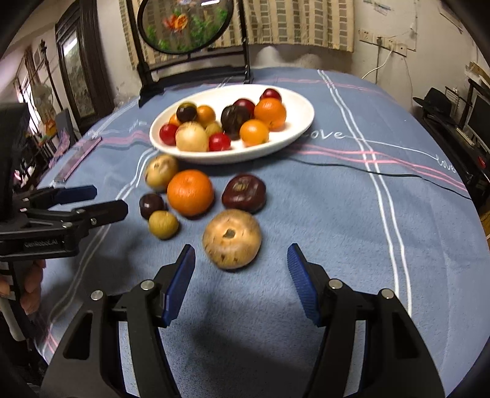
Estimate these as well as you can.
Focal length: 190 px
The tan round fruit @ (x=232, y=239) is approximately 0.045 metres in width.
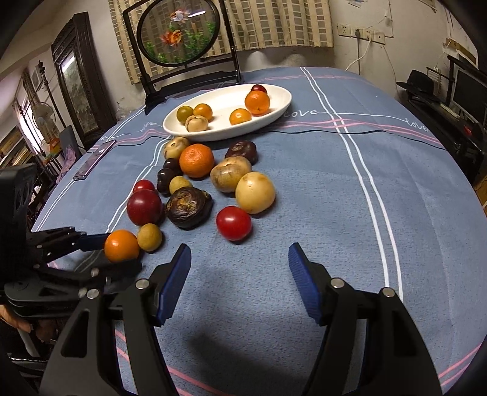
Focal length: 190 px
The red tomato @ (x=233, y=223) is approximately 0.031 metres in width.
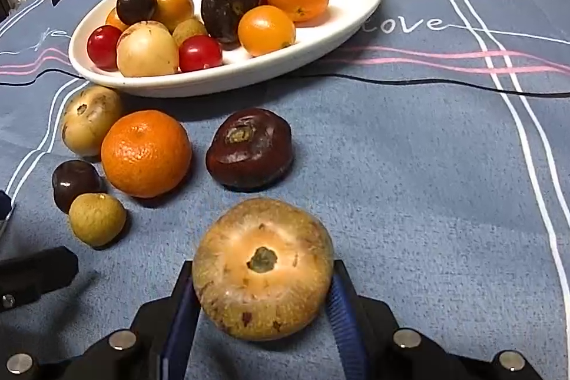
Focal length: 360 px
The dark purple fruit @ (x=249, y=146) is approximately 0.040 metres in width.
